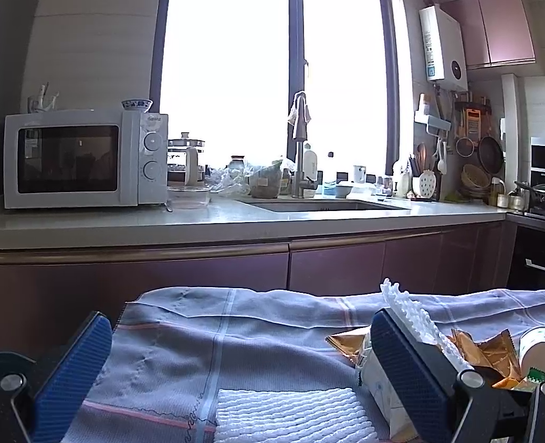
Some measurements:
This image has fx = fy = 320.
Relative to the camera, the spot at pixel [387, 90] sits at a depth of 181.8 centimeters.
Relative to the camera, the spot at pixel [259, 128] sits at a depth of 144.2 centimeters.
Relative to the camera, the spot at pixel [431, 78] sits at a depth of 172.7 centimeters.
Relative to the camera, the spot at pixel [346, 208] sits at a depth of 138.8 centimeters.
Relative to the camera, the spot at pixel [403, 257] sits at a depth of 99.0 centimeters.
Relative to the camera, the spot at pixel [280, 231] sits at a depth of 75.2 centimeters.
